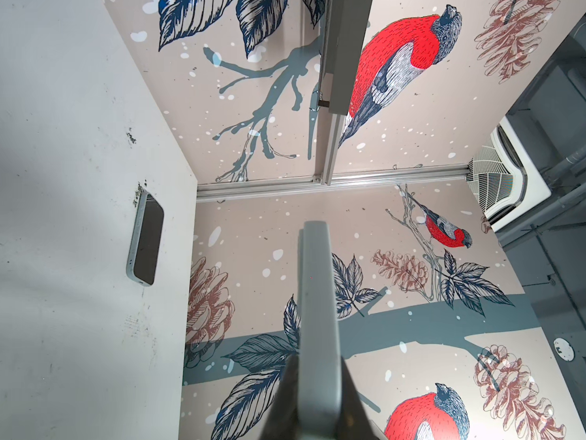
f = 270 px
1. Roughly how far is the case seen at (315,311) from the scuffed white tabletop seen at (39,189) in the actual scene? Roughly is fine.
It comes to 35 cm.
2. Tell me how far it is between pixel (34,199) and pixel (397,49). Roughly is fine.
I'd say 65 cm.
3. Between pixel (97,393) and pixel (201,431), what's the distance? Roughly is fine.
About 38 cm, straight-line.
4. the case seen at (315,311) further than 19 cm from cam
No
5. What depth would a depth sensor at the camera report for pixel (397,49)? Roughly is fine.
I'd say 56 cm.
6. How far off is the scuffed white tabletop seen at (39,189) from whoever took this picture? Roughly is fine.
Looks like 30 cm.
7. Is pixel (34,199) less than 60 cm from the camera?
Yes
8. Between pixel (97,393) and pixel (201,431), which is at greater depth?
Pixel (201,431) is further.
